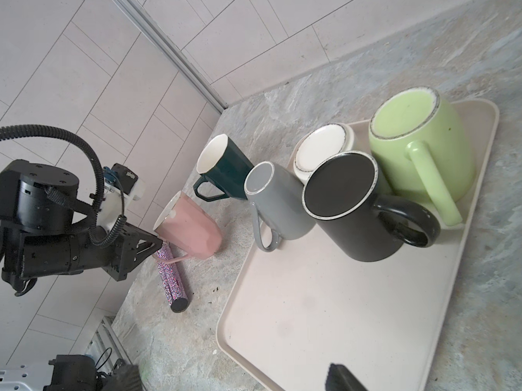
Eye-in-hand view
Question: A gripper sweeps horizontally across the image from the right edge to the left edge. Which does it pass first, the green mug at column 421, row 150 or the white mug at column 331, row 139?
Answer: the green mug

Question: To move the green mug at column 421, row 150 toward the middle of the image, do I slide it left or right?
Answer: left

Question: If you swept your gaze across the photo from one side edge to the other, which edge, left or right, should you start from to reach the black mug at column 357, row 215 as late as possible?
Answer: left

